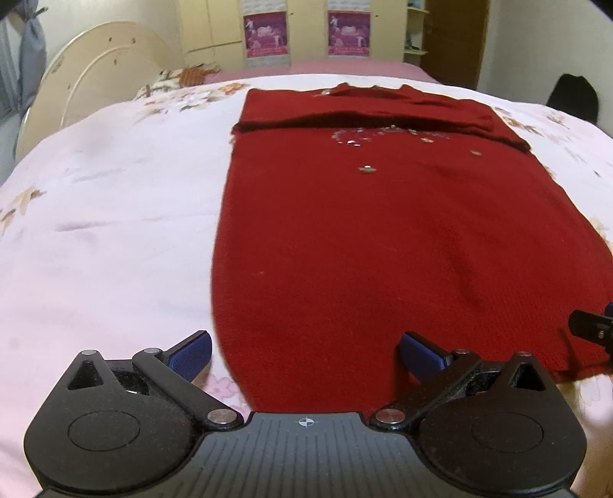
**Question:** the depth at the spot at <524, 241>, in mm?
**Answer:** 198

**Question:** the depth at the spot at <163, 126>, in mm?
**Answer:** 403

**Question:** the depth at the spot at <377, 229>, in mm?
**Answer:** 208

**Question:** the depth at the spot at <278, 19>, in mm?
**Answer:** 1817

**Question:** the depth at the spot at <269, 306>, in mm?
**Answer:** 168

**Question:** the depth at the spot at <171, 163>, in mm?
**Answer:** 307

